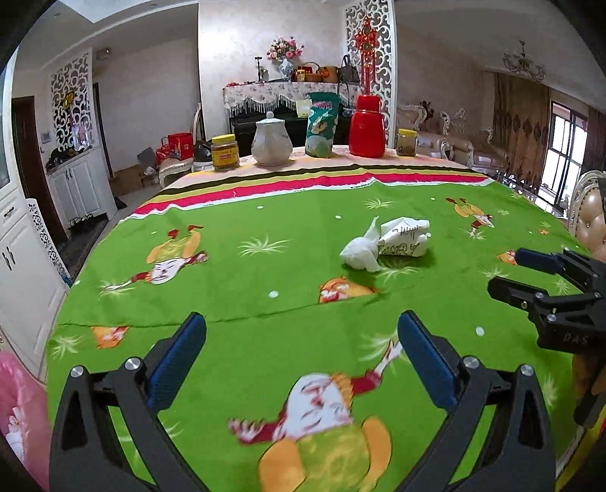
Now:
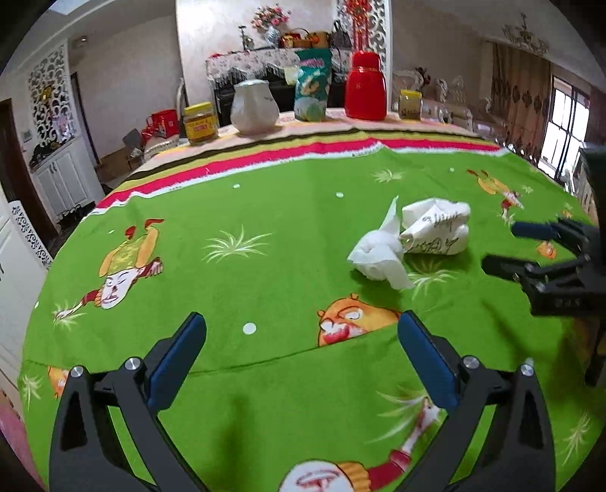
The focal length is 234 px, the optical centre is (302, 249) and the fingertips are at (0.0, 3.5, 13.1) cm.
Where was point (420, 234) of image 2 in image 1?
[390, 239]
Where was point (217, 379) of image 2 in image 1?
[250, 322]
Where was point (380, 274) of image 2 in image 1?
[361, 265]
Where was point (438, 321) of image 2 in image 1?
[401, 296]
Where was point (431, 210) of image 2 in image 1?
[399, 225]
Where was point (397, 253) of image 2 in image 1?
[373, 251]
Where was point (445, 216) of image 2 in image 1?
[409, 228]
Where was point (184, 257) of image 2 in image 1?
[223, 252]
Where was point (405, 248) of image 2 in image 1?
[380, 250]
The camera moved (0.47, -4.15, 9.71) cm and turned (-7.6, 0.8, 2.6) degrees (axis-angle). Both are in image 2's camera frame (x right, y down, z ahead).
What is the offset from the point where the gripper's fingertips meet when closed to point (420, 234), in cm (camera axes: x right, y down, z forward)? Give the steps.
Match in image 1: (390, 239)
Lens distortion: too large to triangulate
Estimated depth ≈ 18.2 cm
Right of the camera ≈ 10.1 cm
Down from the camera ≈ -1.3 cm
From the fingertips = (right, down, depth) - fingertips = (10.1, -1.3, 18.2) - (0.0, 3.5, 13.1) = (10.1, -4.8, 5.1) cm
Would the fingertips close on that exact spot? no
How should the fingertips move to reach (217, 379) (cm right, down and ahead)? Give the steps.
Match in image 1: (250, 322)
Lens distortion: too large to triangulate
Estimated depth ≈ 13.2 cm
Right of the camera ≈ -5.7 cm
Down from the camera ≈ 8.8 cm
From the fingertips = (right, down, depth) - fingertips = (-5.7, 8.8, 13.2) - (0.0, 3.5, 13.1) = (-5.7, 5.3, 0.1) cm
Would the fingertips close on that exact spot? no
